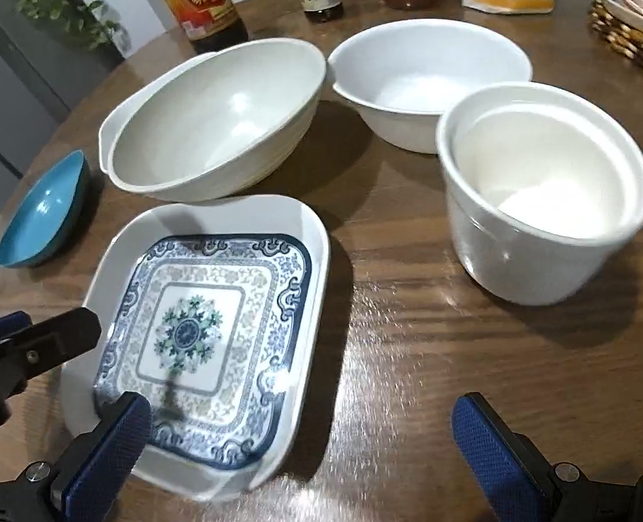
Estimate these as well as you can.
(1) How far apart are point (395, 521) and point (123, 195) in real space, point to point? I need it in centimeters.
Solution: 29.0cm
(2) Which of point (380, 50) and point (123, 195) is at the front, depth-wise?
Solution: point (380, 50)
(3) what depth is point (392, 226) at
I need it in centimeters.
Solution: 17.9cm
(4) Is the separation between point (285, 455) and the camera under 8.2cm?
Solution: nope
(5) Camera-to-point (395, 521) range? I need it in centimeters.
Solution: 11.0cm
